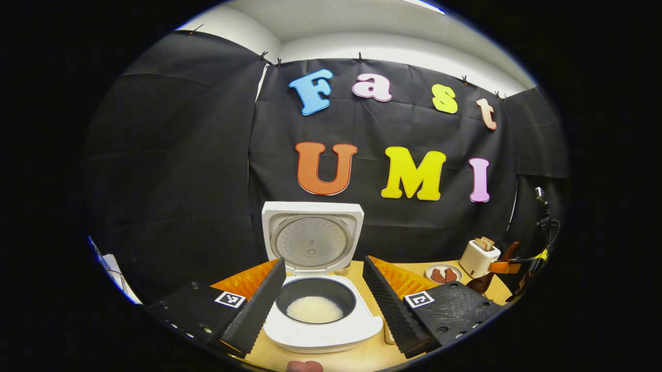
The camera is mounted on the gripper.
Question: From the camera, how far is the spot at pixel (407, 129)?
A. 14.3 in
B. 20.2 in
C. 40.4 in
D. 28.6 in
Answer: D. 28.6 in

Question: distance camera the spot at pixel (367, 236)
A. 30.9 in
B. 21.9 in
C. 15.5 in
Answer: A. 30.9 in

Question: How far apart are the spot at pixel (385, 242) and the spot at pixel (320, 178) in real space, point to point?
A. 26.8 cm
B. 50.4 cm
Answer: B. 50.4 cm

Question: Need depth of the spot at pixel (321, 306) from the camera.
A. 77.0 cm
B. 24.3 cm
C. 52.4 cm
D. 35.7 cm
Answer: D. 35.7 cm

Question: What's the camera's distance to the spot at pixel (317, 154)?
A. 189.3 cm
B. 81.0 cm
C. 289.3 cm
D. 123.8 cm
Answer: B. 81.0 cm

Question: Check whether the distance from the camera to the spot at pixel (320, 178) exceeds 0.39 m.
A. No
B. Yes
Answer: B. Yes

